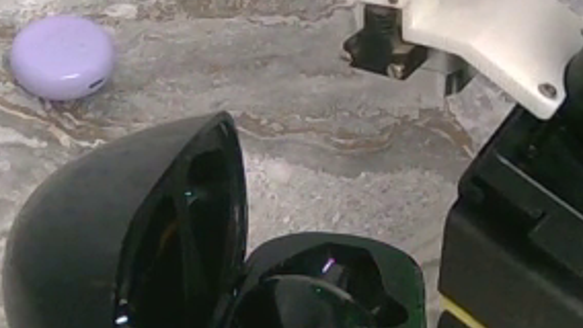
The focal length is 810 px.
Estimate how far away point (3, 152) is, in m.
0.362
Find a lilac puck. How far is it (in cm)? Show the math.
Position in the image: (62, 54)
Opposite edges: (11, 57), (113, 57)
Size in the image = 113 - 11 = 102 px
Physical size ≈ 4.8 cm
Depth = focal length × physical size / size in the image = 810 × 4.8 / 102 = 38.1 cm
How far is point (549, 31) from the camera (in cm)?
25.6
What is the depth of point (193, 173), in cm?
8.4
